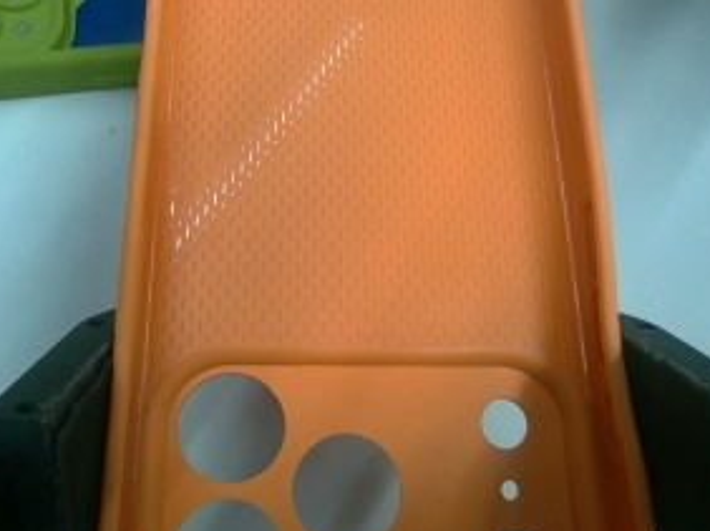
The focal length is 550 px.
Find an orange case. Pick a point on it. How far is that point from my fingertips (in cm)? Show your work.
Where the fingertips would meet: at (358, 338), depth ≈ 11.4 cm
Orange case: at (368, 252), depth ≈ 8.4 cm
Ahead = object depth - fingertip depth = 8.4 - 11.4 = -3.0 cm
Right of the fingertips ≈ -0.1 cm
Down from the fingertips ≈ -1.5 cm
Distance = √(ahead² + right² + down²) = √((-3.0)² + (-0.1)² + (-1.5)²) = 3.4 cm
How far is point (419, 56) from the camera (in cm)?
9.2
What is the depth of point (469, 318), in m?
0.082
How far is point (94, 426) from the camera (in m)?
0.070
